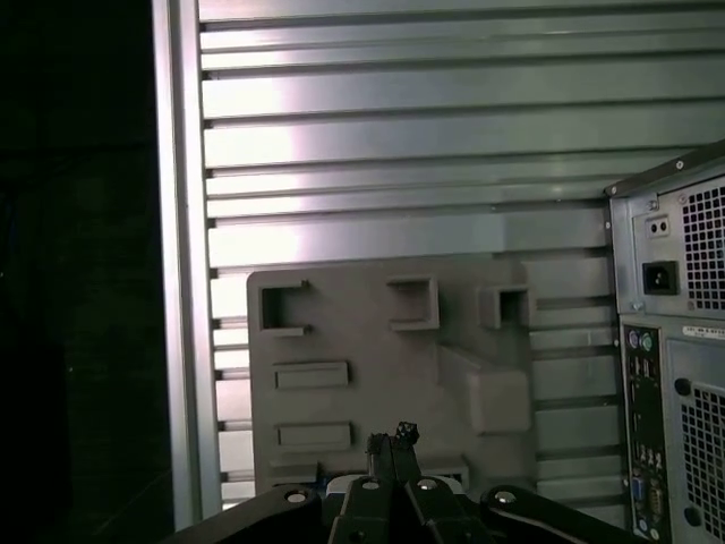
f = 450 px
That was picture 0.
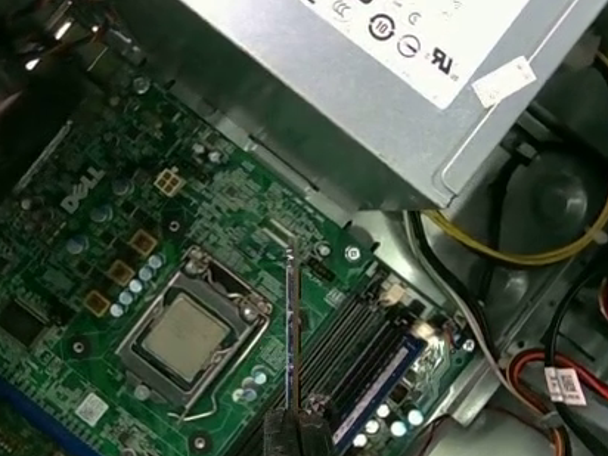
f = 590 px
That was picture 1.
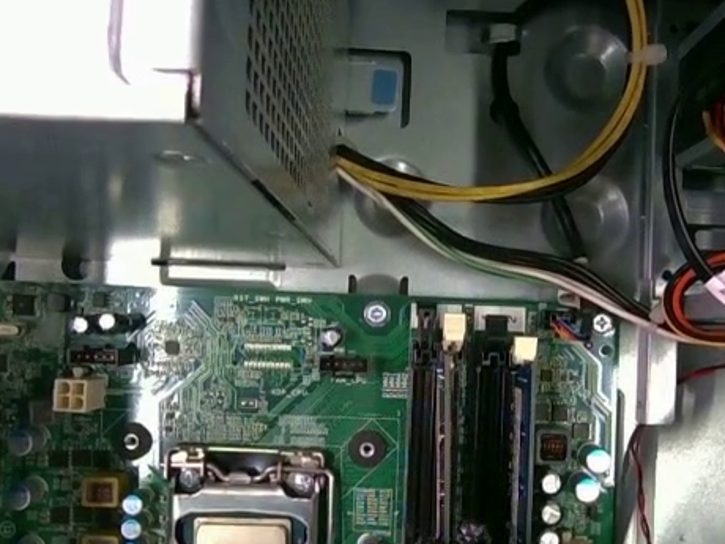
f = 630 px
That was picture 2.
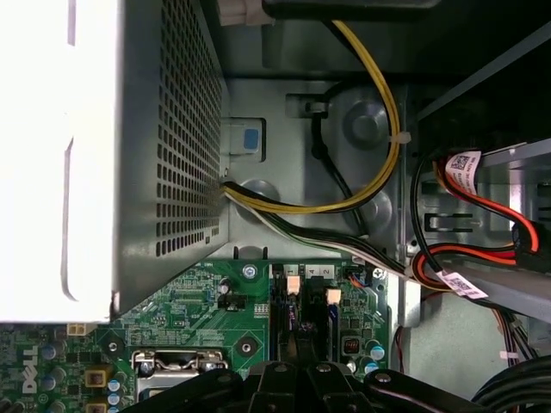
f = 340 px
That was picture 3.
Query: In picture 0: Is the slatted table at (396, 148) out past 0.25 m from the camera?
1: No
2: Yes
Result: 2
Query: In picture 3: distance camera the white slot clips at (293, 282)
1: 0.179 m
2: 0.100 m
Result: 1
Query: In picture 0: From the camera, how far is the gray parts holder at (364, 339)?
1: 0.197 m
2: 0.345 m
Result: 2
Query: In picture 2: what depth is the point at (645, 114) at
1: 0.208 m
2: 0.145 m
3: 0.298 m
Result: 1
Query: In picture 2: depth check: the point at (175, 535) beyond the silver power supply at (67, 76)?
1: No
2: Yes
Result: 2
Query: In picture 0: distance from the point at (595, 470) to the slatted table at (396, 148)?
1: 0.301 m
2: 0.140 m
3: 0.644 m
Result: 1
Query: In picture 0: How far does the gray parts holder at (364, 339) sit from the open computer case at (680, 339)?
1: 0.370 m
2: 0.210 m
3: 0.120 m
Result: 2
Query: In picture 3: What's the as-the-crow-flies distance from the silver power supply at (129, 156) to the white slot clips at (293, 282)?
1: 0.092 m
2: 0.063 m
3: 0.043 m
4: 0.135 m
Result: 4
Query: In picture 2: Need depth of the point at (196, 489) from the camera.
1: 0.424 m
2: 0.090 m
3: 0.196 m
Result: 3
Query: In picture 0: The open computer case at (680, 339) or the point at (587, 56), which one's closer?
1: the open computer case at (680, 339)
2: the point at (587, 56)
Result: 1
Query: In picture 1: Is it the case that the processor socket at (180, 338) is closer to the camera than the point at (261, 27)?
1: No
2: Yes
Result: 1
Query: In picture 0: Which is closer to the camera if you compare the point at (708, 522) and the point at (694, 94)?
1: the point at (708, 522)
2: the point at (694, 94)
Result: 1
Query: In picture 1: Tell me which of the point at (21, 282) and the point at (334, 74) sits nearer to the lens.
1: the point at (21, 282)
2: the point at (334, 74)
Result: 2
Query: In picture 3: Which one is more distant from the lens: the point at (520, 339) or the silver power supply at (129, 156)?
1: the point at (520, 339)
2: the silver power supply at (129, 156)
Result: 1
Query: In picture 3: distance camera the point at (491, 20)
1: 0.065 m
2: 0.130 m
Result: 2
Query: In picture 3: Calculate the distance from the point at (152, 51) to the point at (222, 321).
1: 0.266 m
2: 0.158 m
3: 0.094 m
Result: 2
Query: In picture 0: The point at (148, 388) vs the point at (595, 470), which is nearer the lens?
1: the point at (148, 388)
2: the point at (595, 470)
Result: 2
